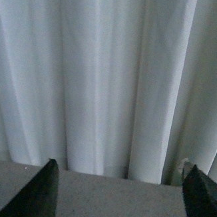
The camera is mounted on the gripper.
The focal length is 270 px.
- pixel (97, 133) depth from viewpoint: 0.51 m.
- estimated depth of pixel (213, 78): 0.42 m.
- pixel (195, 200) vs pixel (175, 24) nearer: Pixel (195, 200).
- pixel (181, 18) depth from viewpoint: 0.36 m.
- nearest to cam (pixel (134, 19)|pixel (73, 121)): Pixel (134, 19).
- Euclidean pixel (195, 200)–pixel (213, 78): 0.36 m.
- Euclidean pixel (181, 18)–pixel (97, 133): 0.25 m.
